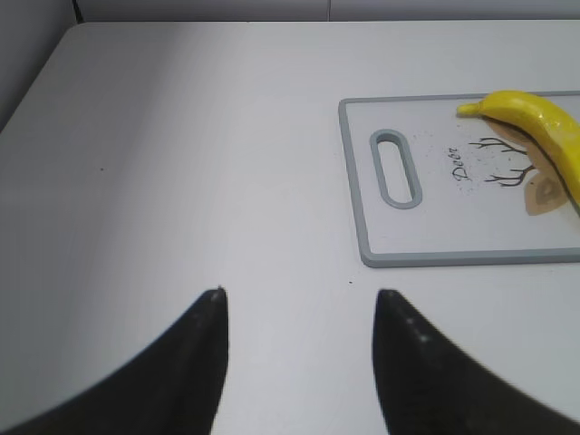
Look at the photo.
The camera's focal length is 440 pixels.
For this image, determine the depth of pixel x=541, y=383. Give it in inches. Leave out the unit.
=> 12.9
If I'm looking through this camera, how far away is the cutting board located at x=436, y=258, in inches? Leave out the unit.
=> 15.3
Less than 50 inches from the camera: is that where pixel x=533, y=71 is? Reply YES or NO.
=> YES
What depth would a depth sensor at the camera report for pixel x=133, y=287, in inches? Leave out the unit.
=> 15.0
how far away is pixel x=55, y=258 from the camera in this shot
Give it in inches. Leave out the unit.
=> 15.8
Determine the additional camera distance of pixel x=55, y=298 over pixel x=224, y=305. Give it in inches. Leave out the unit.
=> 10.4
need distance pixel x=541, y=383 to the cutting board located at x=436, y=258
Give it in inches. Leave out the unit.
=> 4.6
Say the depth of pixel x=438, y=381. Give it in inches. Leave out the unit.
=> 3.0
